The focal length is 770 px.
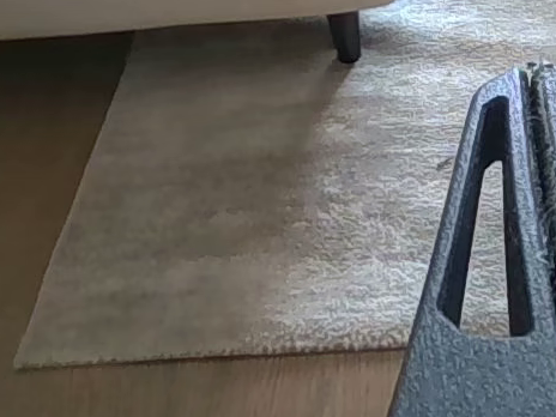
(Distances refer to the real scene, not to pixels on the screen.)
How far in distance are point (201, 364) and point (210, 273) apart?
4.19 inches

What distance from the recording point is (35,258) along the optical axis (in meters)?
1.033

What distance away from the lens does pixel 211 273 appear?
0.942 metres

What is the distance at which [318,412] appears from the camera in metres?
0.818

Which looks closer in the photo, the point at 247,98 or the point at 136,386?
the point at 136,386

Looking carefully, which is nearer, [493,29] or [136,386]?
[136,386]

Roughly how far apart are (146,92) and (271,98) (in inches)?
7.29

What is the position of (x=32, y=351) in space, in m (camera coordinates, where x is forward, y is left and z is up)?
(0.949, 0.256, -0.152)

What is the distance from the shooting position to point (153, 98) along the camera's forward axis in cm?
114.3

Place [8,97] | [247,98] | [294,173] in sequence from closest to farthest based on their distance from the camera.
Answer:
[294,173] < [247,98] < [8,97]

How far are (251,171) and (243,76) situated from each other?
18.2 centimetres

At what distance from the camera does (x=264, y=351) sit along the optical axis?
0.867 m

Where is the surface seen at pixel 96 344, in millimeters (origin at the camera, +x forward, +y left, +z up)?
(929, 188, -145)

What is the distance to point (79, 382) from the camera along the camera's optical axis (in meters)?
0.916

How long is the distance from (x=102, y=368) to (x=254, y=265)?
0.188 meters

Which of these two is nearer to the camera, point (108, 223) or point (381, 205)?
point (381, 205)

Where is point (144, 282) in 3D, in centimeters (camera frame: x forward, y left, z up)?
(96.0, 14.5, -8.2)

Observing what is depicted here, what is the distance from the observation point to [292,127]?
1049mm

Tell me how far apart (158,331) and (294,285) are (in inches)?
5.97

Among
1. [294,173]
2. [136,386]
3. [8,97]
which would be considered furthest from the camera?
[8,97]

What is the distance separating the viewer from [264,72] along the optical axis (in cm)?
112.7

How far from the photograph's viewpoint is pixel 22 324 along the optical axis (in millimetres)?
979

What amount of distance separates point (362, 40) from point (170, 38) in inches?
11.50
